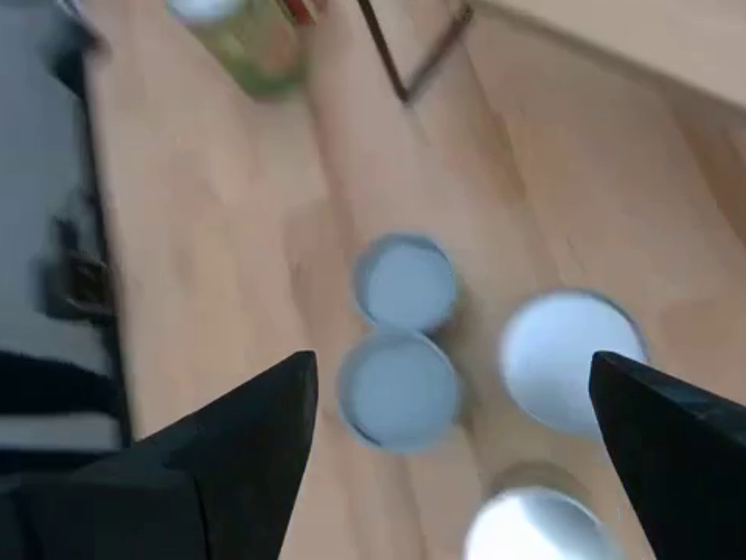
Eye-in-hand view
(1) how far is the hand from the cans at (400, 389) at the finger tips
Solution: 15.9 cm
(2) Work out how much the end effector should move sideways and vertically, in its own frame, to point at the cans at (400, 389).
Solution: 1.9 cm to the left, then 8.9 cm down
